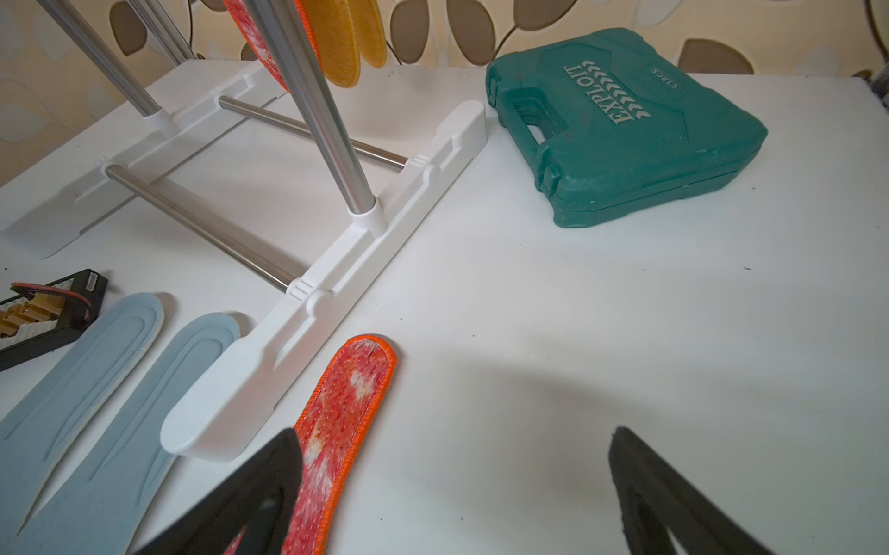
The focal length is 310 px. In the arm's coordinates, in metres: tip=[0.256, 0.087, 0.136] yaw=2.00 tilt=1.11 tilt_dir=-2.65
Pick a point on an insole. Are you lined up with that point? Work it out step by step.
Insole: pixel (88, 521)
Where the gripper would land if lowered straight down: (475, 487)
Gap right in the image ~ -0.263 m
Gap up in the image ~ -0.019 m
Image right, in the arm's axes = (cos(yaw), sin(yaw)) = (cos(2.00), sin(2.00)) = (-0.416, 0.909)
Image up, in the arm's axes = (-sin(yaw), cos(yaw)) = (-0.909, -0.416)
Move = gap right * image right + gap up * image up = -0.263 * (-0.416, 0.909) + (-0.019) * (-0.909, -0.416) = (0.127, -0.231) m
Goal = tip + move = (0.256, 0.087) + (0.127, -0.231) = (0.383, -0.144) m
Length of the move = sqrt(0.127**2 + (-0.231)**2) = 0.264 m
Lined up (within 0.02 m)? 0.264 >= 0.02, so no
